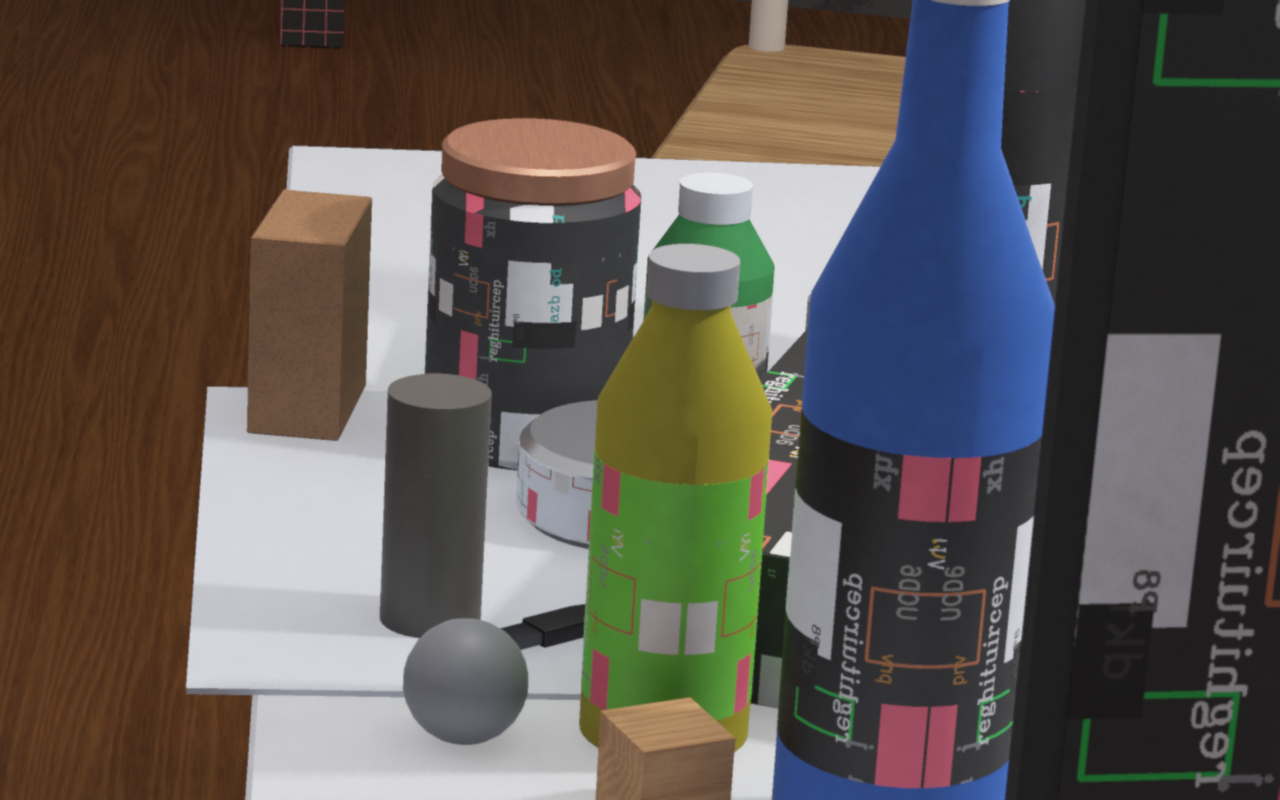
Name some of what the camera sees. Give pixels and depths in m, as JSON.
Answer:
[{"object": "bottle", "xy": [678, 504], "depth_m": 1.190}, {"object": "cylinder", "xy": [434, 501], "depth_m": 1.291}]

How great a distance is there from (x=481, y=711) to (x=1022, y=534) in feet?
0.670

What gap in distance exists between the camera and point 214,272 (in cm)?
370.4

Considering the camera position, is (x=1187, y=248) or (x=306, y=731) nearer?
(x=1187, y=248)

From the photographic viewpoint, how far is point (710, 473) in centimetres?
118.8

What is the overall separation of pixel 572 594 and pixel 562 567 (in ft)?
0.085

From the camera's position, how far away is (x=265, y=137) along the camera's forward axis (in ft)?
13.717

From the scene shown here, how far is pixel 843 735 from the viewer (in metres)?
1.130

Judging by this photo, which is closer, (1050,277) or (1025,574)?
(1025,574)

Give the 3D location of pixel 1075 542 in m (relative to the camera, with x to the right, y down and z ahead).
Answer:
(0.089, 0.029, 0.745)

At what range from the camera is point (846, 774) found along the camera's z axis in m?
1.133

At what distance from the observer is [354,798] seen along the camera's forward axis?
3.906 feet

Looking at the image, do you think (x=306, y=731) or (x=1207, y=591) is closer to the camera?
(x=1207, y=591)

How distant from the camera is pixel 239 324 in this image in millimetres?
3556

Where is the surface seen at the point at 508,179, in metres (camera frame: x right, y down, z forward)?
(-0.052, -0.087, 1.430)

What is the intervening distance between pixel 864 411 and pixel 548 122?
43.0 cm

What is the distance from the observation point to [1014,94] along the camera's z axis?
1.497m

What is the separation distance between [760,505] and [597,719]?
9.3 cm
